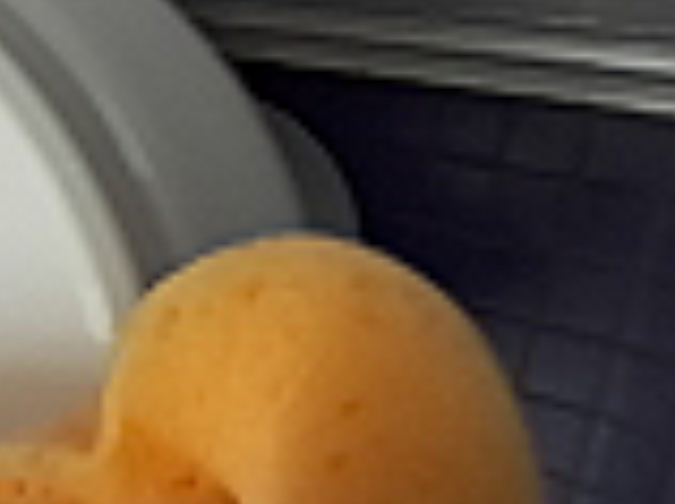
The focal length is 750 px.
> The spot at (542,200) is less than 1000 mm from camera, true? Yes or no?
Yes
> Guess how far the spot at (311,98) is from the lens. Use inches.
Close to 23.2 in.
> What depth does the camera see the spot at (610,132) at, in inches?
I'd estimate 21.2 in.
